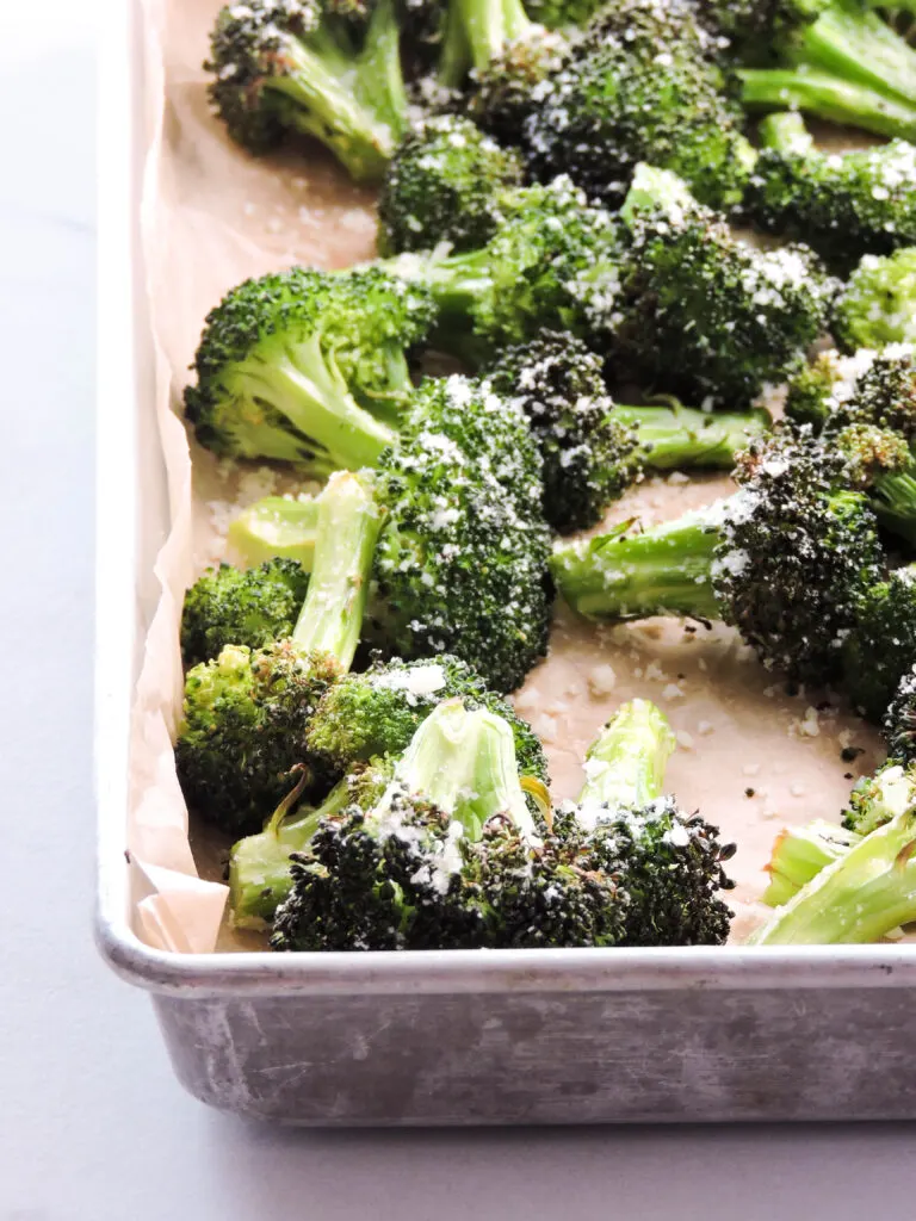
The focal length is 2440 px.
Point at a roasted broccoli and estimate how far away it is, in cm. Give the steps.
Pixel: (277, 677)
Edges: (204, 814), (370, 493)
Apparent size = sqrt((370 - 204)**2 + (814 - 493)**2) = 361 px
True size ~ 6.0 cm
Distance = focal length * true size / apparent size = 2440 * 6.0 / 361 = 40.6 cm
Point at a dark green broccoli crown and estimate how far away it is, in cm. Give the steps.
Pixel: (463, 537)
Edges: (453, 377), (493, 688)
Apparent size = sqrt((493 - 453)**2 + (688 - 377)**2) = 314 px
True size ~ 5.5 cm
Distance = focal length * true size / apparent size = 2440 * 5.5 / 314 = 42.7 cm
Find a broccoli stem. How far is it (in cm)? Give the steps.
Pixel: (339, 569)
Edges: (326, 652), (353, 476)
Apparent size = sqrt((353 - 326)**2 + (652 - 476)**2) = 178 px
True size ~ 3.1 cm
Distance = focal length * true size / apparent size = 2440 * 3.1 / 178 = 42.5 cm
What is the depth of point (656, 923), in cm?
37.6
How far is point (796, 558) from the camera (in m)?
0.427
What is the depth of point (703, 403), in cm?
48.8
